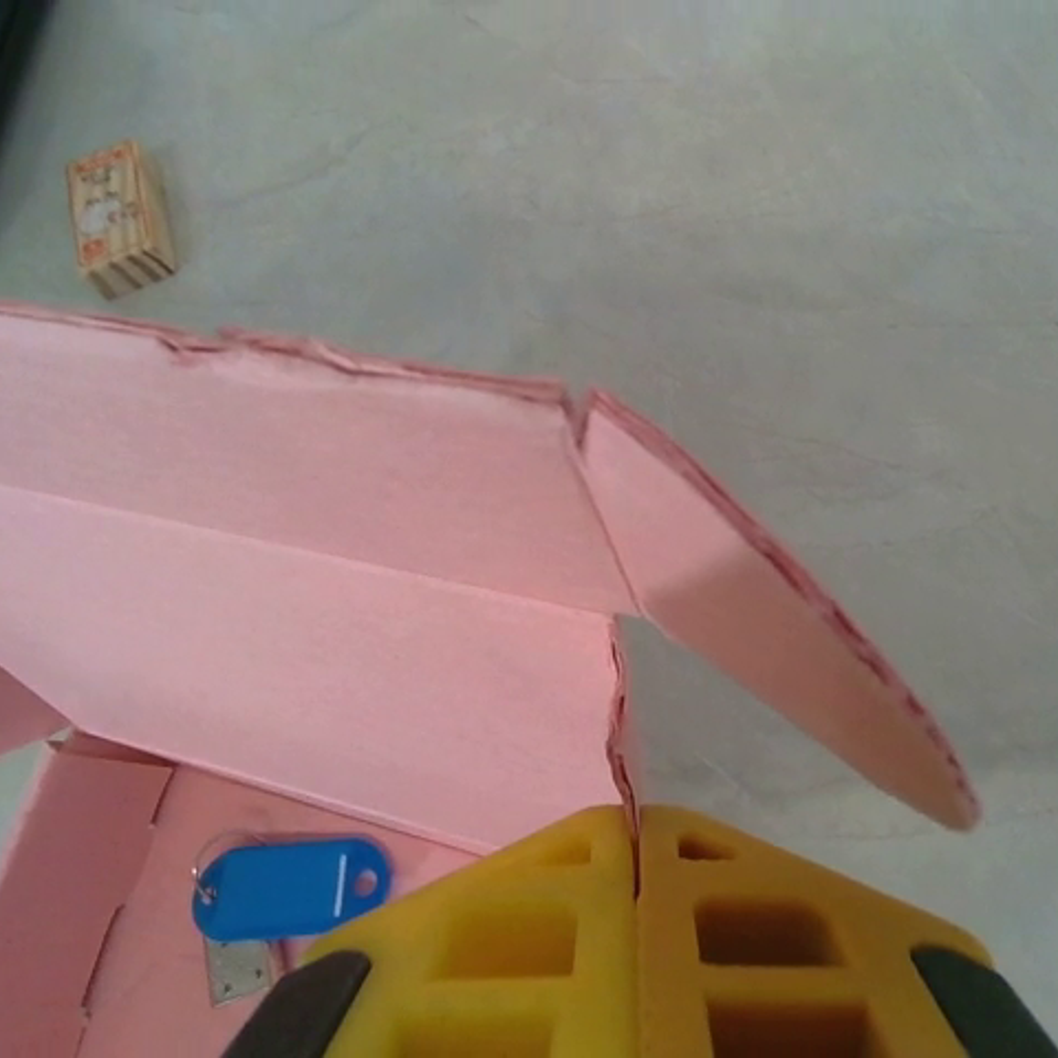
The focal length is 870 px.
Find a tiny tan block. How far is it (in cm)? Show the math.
Position in the image: (120, 219)
Edges: (74, 229), (166, 208)
Apparent size = √((166 − 74)² + (229 − 208)²) = 94 px
True size ≈ 3.2 cm
Distance from the camera = focal length × true size / apparent size = 870 × 3.2 / 94 = 29.6 cm
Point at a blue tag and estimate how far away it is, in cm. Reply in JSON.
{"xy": [292, 882], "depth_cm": 21.4}
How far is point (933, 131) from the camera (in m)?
0.291
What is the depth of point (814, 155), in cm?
29.4
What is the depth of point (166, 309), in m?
0.309
